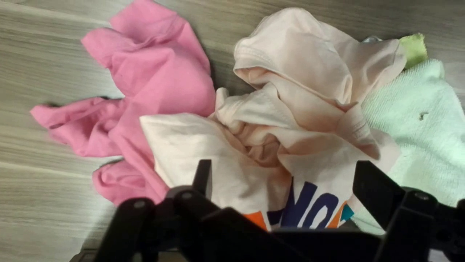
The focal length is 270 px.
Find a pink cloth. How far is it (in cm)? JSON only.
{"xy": [149, 51], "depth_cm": 23.6}
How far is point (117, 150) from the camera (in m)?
0.24
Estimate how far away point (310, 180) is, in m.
0.19
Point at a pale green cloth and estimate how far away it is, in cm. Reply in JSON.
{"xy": [412, 108], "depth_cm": 30.3}
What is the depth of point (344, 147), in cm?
20.1
